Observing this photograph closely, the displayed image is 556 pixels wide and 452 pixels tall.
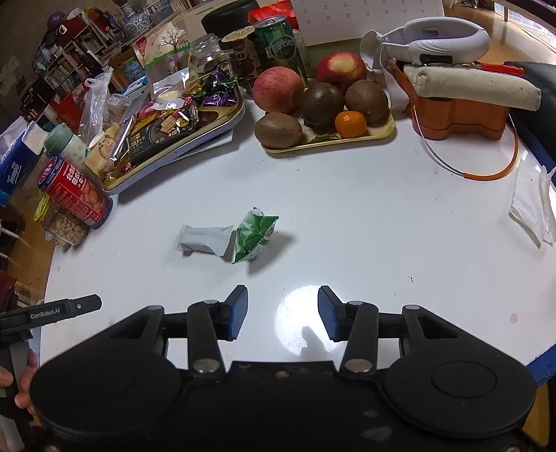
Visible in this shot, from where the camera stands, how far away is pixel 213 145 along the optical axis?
37.7 cm

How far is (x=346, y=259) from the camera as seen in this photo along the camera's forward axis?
25.6 centimetres

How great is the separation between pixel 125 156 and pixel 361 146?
39.1cm

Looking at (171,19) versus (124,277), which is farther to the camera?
(171,19)

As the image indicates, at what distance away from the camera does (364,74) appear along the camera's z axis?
31.8cm

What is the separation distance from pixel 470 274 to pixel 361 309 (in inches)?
7.69

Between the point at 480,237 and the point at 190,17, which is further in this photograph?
the point at 190,17

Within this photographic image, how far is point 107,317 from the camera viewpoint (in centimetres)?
31.0

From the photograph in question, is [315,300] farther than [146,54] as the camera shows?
No

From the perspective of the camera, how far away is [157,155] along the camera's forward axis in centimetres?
36.5

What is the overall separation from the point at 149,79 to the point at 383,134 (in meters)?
0.557

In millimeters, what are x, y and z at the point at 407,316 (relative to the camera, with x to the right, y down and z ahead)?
(43, 31, 80)

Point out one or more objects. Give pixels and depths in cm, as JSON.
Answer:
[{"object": "white snack packet", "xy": [203, 239], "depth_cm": 29.2}, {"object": "gold snack tray", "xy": [222, 125], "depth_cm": 35.6}, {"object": "green snack packet", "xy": [255, 234], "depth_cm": 26.5}, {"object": "fruit tray", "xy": [387, 131], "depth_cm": 30.5}, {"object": "round white bench", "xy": [347, 216], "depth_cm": 27.9}]

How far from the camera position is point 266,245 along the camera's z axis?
29.0cm

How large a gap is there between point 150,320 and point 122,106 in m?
0.746

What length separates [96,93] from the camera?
46.6cm

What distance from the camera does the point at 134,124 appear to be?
413mm

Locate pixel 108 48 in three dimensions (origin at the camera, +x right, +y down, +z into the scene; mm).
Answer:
(-1763, -1796, 1686)
